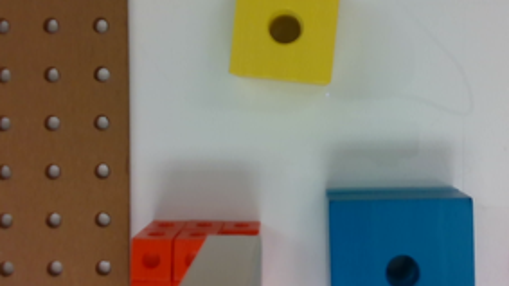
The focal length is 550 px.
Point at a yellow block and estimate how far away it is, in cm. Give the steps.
Location: (286, 13)
Edges: (233, 21), (335, 32)
Size in the image = sqrt((335 - 233)^2 + (32 - 21)^2) = 103 px
True size ≈ 4.6 cm
Distance = focal length * true size / size in the image = 550 * 4.6 / 103 = 24.6 cm
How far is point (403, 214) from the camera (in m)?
0.24
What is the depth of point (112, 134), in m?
0.27
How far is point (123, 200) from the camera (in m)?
0.27
